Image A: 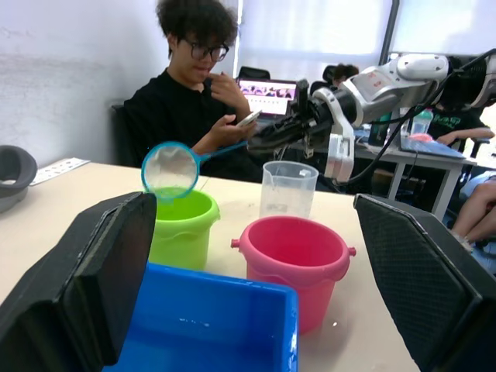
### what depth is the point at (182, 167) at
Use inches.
roughly 13.8in

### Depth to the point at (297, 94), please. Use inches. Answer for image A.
roughly 15.0in

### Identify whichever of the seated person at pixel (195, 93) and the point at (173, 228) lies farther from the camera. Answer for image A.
the seated person at pixel (195, 93)

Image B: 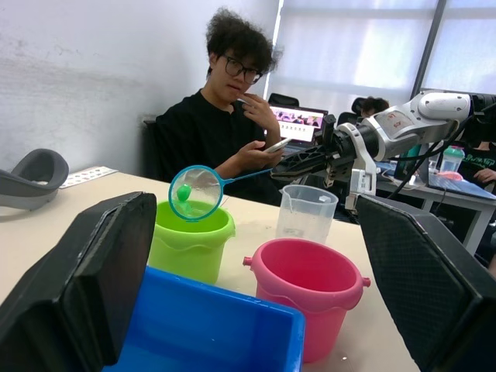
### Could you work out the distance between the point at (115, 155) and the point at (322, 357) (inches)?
roughly 29.6in

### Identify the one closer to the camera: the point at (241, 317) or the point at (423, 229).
the point at (423, 229)

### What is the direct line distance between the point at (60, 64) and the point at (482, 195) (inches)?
roughly 53.7in

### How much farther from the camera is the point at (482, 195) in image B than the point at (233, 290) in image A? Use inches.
33.4in

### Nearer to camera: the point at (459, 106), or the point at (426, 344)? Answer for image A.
the point at (426, 344)

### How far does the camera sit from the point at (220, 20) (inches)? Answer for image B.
roughly 34.1in

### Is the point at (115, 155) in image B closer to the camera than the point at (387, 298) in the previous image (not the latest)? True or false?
false

